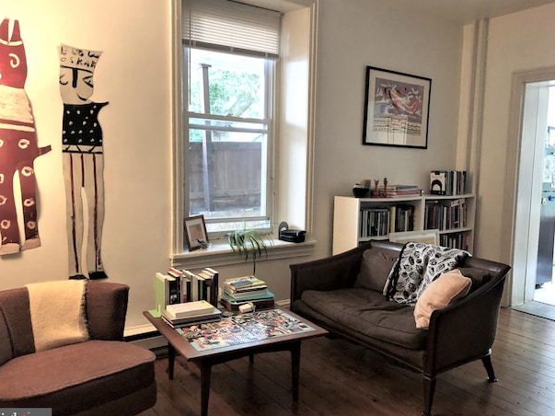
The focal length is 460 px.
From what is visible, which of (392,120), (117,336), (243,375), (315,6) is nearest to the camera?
(117,336)

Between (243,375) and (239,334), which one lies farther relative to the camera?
(243,375)

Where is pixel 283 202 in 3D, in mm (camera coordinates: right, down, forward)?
(47, -51, 3932)

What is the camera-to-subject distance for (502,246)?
175 inches

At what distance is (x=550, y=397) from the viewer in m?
2.67

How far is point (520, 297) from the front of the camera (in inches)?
178

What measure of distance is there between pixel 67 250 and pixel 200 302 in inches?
35.1

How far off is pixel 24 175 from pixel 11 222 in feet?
0.91

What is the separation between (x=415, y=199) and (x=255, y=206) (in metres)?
1.44

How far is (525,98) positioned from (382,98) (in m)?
1.36

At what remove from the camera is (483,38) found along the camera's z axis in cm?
448

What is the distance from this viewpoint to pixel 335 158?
3.92 metres

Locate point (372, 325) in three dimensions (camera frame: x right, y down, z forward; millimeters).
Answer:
(550, 681, 2670)

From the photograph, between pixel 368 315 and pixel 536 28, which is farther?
pixel 536 28

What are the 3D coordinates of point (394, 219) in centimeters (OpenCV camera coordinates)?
(102, 10, 402)

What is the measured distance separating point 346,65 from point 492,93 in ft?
5.34

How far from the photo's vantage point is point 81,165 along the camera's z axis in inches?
110

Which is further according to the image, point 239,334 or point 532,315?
point 532,315

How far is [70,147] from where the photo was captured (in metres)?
2.75

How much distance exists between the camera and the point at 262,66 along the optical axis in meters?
3.80

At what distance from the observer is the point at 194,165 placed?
3519mm

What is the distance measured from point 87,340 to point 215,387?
80cm

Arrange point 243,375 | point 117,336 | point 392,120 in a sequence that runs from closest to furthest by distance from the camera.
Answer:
point 117,336 → point 243,375 → point 392,120
